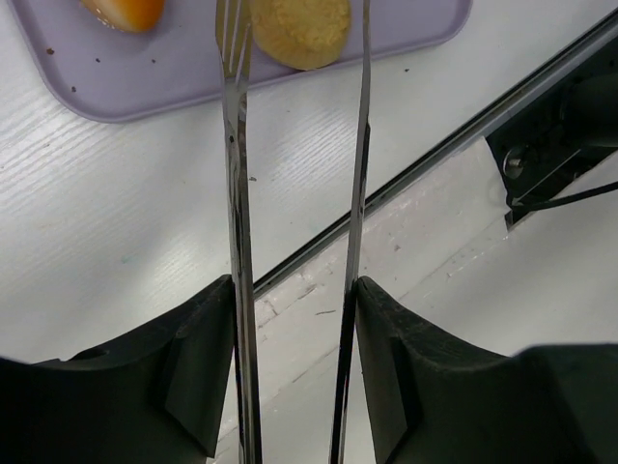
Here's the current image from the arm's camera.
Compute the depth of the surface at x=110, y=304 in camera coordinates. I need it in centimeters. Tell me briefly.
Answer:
The surface at x=110, y=304 has a depth from the camera of 27.4 centimetres.
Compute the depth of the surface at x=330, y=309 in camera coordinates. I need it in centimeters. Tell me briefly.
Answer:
The surface at x=330, y=309 has a depth from the camera of 33.4 centimetres.
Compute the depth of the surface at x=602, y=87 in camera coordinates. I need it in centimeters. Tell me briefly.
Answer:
The surface at x=602, y=87 has a depth from the camera of 31.8 centimetres.
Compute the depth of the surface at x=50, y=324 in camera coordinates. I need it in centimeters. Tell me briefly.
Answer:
The surface at x=50, y=324 has a depth from the camera of 26.4 centimetres.
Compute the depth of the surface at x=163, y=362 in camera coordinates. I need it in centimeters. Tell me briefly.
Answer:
The surface at x=163, y=362 has a depth from the camera of 7.1 centimetres.
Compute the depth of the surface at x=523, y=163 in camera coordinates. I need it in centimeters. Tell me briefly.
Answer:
The surface at x=523, y=163 has a depth from the camera of 35.8 centimetres.
